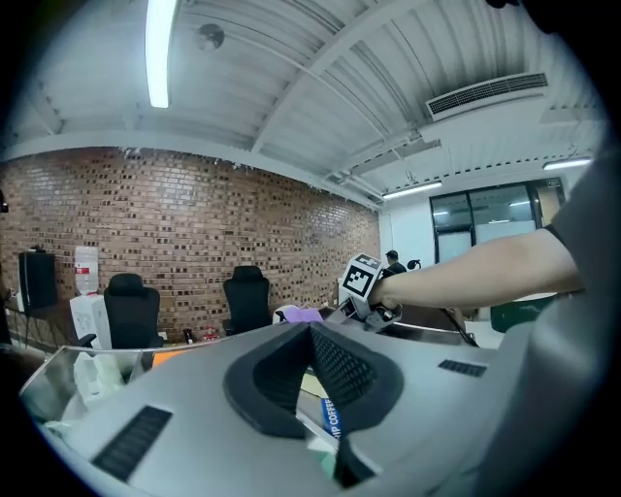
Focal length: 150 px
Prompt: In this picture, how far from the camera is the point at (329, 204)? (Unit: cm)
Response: approx. 321.3 centimeters

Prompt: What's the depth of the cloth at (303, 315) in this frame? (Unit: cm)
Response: approx. 46.8 centimeters

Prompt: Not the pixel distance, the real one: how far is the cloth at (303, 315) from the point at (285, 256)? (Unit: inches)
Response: approx. 77.7 inches

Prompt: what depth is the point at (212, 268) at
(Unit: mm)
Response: approx. 1639 millimeters

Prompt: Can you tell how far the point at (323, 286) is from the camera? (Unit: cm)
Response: approx. 293.8 centimeters

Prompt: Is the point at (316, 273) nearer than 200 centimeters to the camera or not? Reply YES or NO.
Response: NO

